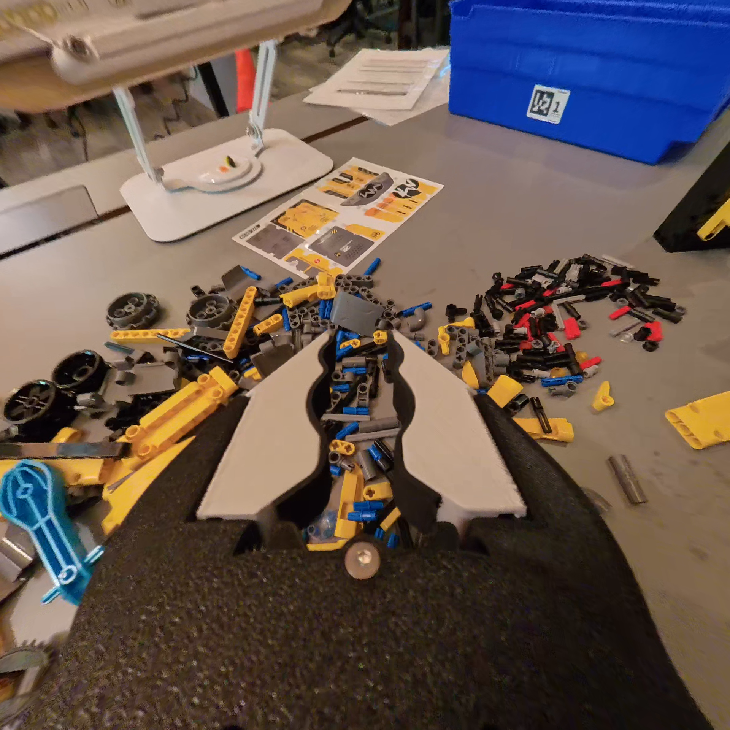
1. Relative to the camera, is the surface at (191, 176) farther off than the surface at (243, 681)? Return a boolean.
true
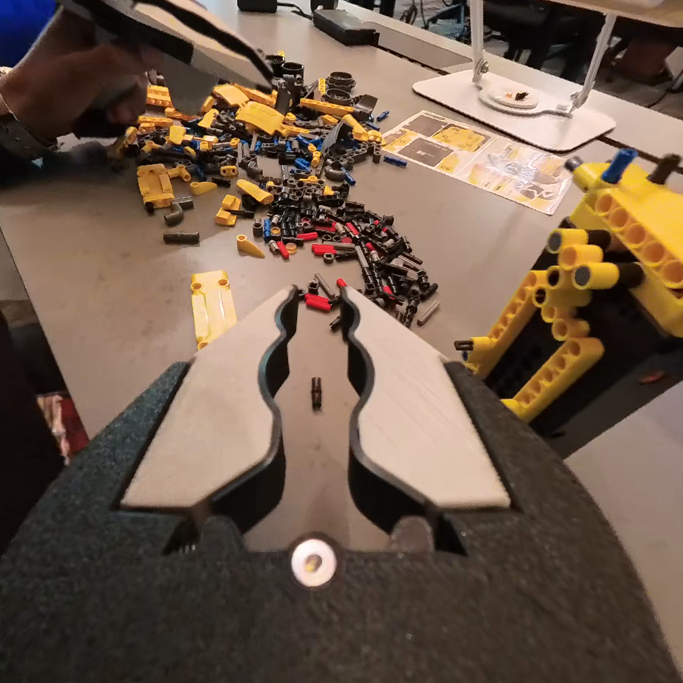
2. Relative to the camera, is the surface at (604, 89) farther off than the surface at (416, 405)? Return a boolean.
true
